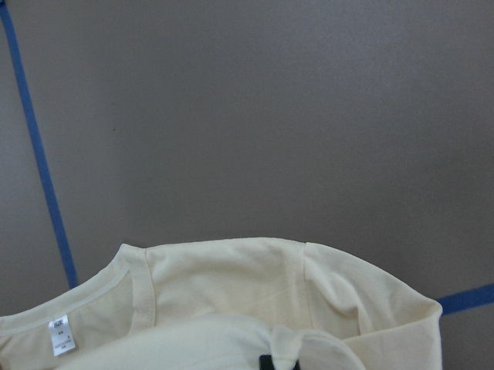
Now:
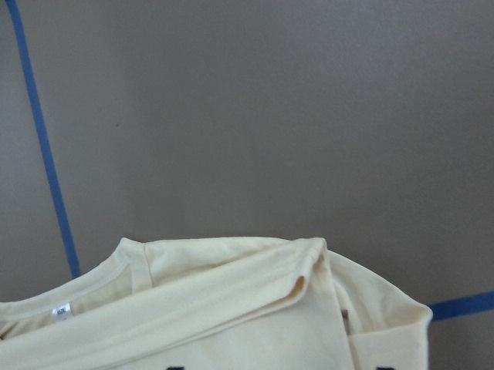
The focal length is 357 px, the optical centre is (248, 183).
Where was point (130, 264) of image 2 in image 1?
[130, 271]
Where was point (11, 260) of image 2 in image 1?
[5, 272]
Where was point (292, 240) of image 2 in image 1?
[296, 240]
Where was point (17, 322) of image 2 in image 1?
[11, 337]
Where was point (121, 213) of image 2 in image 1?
[120, 218]
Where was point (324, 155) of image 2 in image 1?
[325, 152]
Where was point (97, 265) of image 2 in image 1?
[96, 273]
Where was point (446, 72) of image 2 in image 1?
[441, 67]
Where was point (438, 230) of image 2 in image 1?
[440, 221]
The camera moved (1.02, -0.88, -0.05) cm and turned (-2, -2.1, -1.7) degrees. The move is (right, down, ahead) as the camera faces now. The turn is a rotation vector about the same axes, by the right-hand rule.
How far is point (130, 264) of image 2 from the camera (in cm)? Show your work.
Same point in image 1: (130, 271)
Lens distortion: small
Without the rotation = (130, 271) rotated by (2, 2.1, 1.7) degrees = (143, 254)
Shift in x = 143 - 130 = 13 px
Pixels from centre = 143 - 248 = -105 px
Depth = (focal length * move right - pixels from centre * move ahead) / shift = (357 * 1.02 - (-105) * (-0.05)) / 13 = (364.14 - 5.25) / 13 = 358.89 / 13 = 27.6 cm
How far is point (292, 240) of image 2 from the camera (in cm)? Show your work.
Same point in image 1: (296, 240)
Lens distortion: small
Without the rotation = (296, 240) rotated by (2, 2.1, 1.7) degrees = (308, 229)
Shift in x = 308 - 292 = 16 px
Pixels from centre = 308 - 248 = 60 px
Depth = (focal length * move right - pixels from centre * move ahead) / shift = (357 * 1.02 - 60 * (-0.05)) / 16 = (364.14 - (-3)) / 16 = 367.14 / 16 = 22.9 cm
